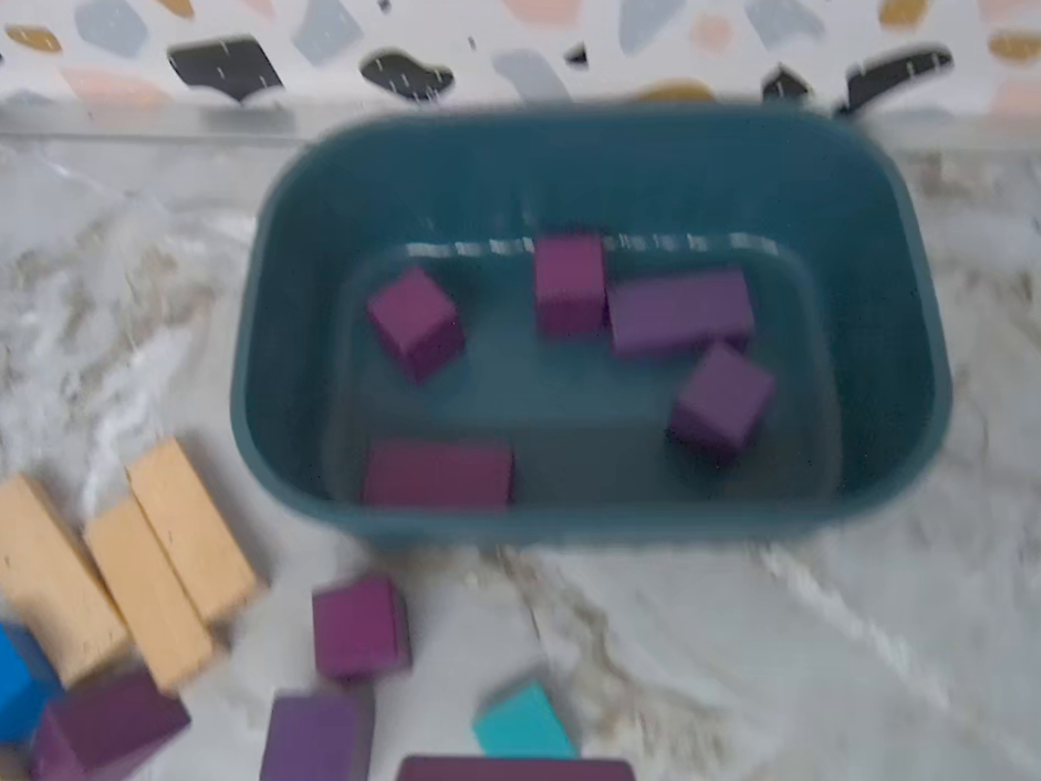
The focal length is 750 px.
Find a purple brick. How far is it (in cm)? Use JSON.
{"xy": [105, 728], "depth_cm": 26.7}
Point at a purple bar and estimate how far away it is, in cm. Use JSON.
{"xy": [423, 475], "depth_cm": 29.6}
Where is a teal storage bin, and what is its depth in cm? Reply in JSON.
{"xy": [762, 189], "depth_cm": 32.0}
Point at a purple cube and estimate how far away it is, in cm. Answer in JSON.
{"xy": [415, 313], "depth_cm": 30.7}
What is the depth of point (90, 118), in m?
0.424
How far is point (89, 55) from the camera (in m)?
0.405
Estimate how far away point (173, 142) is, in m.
0.394
